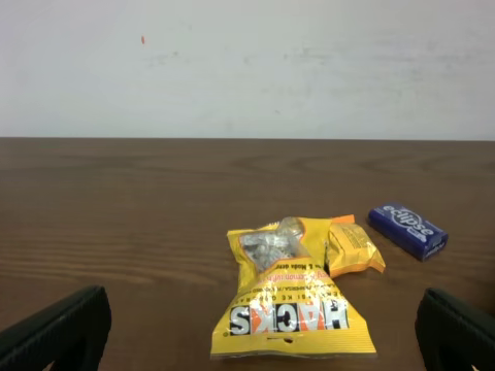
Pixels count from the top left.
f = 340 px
- On a centred gripper, which side is a bumper pad against the yellow packet near (x=353, y=253) least needed, left or right?
- left
- From the camera's view, which side of the gripper, right or left, is opposite the side the blue wrapper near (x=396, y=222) is on?
- left
- If the robot was trying to centre the blue wrapper, did its aim overshoot to the right?
- no
- Would shifting the gripper slightly leftward, as seen by the camera, bring it nearer to the yellow packet near (x=353, y=253)?
- no
